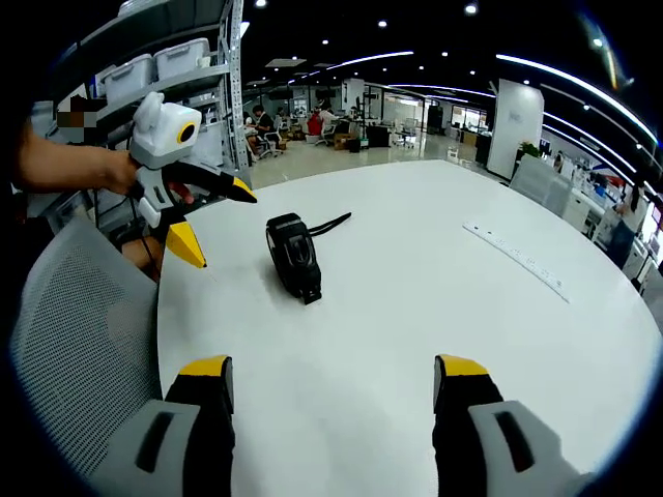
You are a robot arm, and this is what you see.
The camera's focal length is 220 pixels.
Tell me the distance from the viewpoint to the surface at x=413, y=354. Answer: I'd say 20.2 centimeters.
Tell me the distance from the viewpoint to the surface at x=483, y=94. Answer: I'd say 361.7 centimeters.
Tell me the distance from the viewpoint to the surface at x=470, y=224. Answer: I'd say 42.2 centimeters.
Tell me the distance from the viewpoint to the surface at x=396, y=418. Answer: I'd say 15.0 centimeters.
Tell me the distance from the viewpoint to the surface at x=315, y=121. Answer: I'd say 458.3 centimeters.
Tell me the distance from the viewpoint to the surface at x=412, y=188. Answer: I'd say 57.5 centimeters.
